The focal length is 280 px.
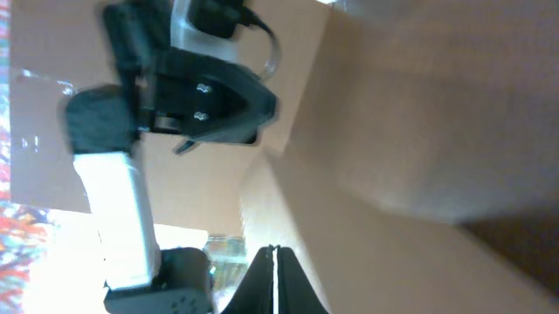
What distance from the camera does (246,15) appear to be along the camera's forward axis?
0.802ft

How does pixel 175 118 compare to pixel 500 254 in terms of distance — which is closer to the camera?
pixel 175 118

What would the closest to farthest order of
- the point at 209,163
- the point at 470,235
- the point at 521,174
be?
the point at 521,174
the point at 470,235
the point at 209,163

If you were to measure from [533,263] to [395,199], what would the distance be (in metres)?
0.176

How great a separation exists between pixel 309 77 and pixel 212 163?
1.297 ft

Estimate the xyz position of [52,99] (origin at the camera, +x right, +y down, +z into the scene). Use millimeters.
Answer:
(-592, -149, 741)

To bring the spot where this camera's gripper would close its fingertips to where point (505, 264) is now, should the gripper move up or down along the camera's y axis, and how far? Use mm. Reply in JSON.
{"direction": "down", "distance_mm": 63}

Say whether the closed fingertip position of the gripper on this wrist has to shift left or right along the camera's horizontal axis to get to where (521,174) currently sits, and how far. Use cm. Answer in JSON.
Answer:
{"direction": "right", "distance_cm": 22.1}

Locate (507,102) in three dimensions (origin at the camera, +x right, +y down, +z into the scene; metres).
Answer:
(0.228, -0.053, 0.278)

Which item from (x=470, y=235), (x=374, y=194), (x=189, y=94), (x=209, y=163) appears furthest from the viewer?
(x=209, y=163)

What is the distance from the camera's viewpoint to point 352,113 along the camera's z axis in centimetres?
56.0

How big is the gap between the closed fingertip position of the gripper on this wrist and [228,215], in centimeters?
89.9

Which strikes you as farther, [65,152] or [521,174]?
[65,152]

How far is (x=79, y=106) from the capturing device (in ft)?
0.874

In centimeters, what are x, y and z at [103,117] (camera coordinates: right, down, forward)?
(-16.9, -3.8, 27.4)

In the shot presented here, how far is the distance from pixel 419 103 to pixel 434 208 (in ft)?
0.486

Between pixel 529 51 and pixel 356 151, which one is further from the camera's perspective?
pixel 356 151

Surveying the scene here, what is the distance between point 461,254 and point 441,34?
0.288 m

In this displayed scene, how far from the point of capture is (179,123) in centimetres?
22.6

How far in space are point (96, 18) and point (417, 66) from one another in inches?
29.34

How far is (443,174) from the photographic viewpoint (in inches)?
13.04

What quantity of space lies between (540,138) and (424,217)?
0.145 meters

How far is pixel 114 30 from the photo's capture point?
0.267 meters

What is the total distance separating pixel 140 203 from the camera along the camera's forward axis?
329 millimetres

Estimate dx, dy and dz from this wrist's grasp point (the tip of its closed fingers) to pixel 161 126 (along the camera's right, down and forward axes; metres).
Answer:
(-0.095, -0.059, 0.137)

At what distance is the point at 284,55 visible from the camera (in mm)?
848

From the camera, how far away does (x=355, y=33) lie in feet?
2.009
